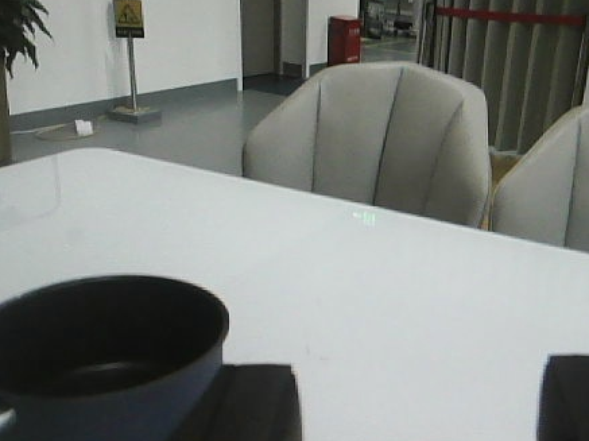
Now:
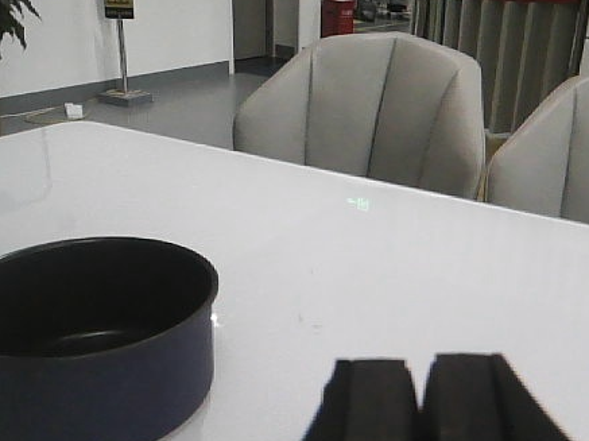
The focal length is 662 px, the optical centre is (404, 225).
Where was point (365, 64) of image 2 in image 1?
[372, 93]
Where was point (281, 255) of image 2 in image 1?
[289, 286]
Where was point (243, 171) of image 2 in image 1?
[252, 200]
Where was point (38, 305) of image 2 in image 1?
[55, 341]
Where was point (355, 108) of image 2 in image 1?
[362, 135]
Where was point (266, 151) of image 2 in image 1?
[274, 177]
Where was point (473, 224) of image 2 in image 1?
[478, 255]
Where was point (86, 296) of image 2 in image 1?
[101, 331]
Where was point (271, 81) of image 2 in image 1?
[280, 109]
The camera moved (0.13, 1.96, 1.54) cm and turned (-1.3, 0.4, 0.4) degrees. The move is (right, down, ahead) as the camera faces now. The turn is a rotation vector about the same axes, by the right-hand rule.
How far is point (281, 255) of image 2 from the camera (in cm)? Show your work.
Same point in image 1: (289, 286)
Lens distortion: small
With the camera's turn undone = (289, 286) rotated by (1.3, -0.4, -0.4) degrees = (285, 272)
Disparity in y = 272 - 255 = 17 px
Pixels from centre = 272 - 225 = 47 px
Depth = (focal length * move down - pixels from centre * move ahead) / disparity = (662 * 1.96 - 47 * 1.54) / 17 = (1297.52 - 72.38) / 17 = 1225.14 / 17 = 72.1 cm
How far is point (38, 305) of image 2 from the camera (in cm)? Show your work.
Same point in image 1: (55, 341)
Lens distortion: small
With the camera's turn undone = (55, 341) rotated by (1.3, -0.4, -0.4) degrees = (51, 328)
Disparity in y = 328 - 305 = 23 px
Pixels from centre = 328 - 225 = 103 px
Depth = (focal length * move down - pixels from centre * move ahead) / disparity = (662 * 1.96 - 103 * 1.54) / 23 = (1297.52 - 158.62) / 23 = 1138.9 / 23 = 49.5 cm
